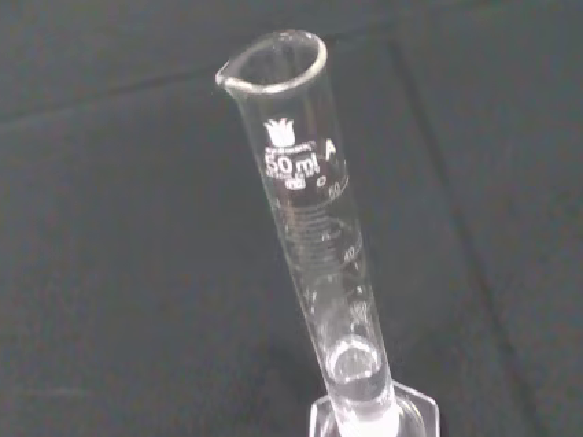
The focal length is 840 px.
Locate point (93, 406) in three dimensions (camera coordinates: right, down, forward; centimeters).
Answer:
(-9.6, 9.2, 40.4)

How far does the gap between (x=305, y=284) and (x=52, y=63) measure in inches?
17.11

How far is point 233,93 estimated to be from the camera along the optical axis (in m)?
0.229

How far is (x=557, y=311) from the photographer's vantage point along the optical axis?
38.7 centimetres

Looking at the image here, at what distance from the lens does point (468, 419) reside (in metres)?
0.357

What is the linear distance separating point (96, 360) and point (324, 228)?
214 mm

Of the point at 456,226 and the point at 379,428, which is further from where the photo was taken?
the point at 456,226

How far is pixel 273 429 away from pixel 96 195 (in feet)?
0.705

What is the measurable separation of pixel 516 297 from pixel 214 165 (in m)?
0.206

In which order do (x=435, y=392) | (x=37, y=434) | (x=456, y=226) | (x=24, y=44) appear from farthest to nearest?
(x=24, y=44) > (x=456, y=226) > (x=37, y=434) > (x=435, y=392)

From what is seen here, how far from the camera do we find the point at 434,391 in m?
0.370

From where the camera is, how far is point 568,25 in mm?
541

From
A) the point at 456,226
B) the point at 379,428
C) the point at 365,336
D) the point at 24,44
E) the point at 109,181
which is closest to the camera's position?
the point at 365,336

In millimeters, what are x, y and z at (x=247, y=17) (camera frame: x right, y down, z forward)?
(-33, -150, 631)

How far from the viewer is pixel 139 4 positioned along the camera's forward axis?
26.69 inches

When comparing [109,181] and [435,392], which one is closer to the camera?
[435,392]

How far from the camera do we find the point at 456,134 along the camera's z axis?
48.9 centimetres

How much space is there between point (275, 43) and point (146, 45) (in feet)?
1.369

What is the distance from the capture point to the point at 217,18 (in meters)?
0.638

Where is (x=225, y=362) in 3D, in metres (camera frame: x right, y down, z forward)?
(-0.032, 0.071, 0.406)

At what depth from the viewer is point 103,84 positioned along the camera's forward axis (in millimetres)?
608

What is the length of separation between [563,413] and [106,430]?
206 mm
